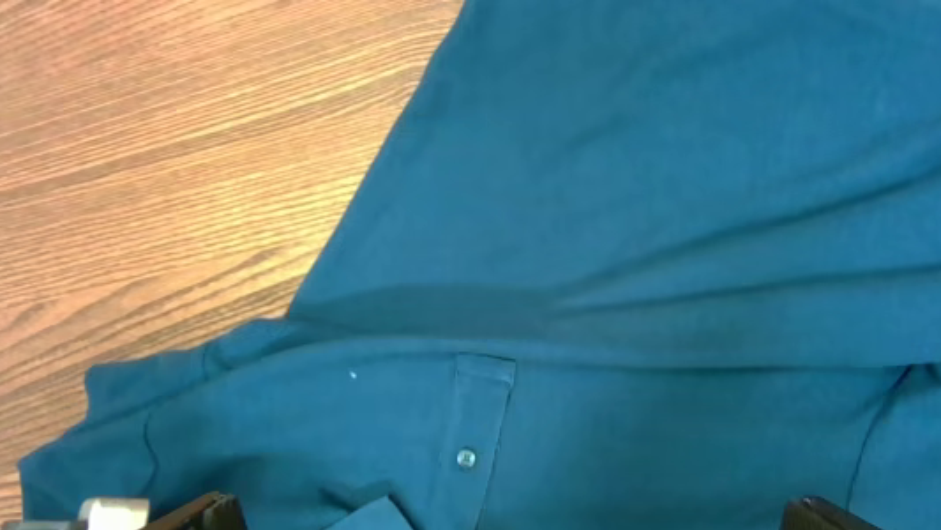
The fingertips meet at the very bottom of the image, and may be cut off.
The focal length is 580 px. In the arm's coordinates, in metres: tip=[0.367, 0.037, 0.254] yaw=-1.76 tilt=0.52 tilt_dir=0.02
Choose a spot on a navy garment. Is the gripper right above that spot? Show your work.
Navy garment: at (685, 301)
Spot straight below the gripper: (562, 407)
Offset right in the image ≈ 0.072 m
Offset up in the image ≈ 0.064 m
Image right, in the arm's axes = (cos(yaw), sin(yaw)) = (cos(-1.76), sin(-1.76)) = (-0.188, -0.982)
Image up, in the arm's axes = (-sin(yaw), cos(yaw)) = (0.982, -0.188)
Move = offset right × image right + offset up × image up = 0.072 × (-0.188, -0.982) + 0.064 × (0.982, -0.188) = (0.049, -0.083) m
Goal = tip + move = (0.367, 0.037) + (0.049, -0.083) = (0.416, -0.046) m
Length of the move = √(0.049² + (-0.083)²) = 0.096 m
Lined up (within 0.02 m)? 0.096 ≥ 0.02, so no
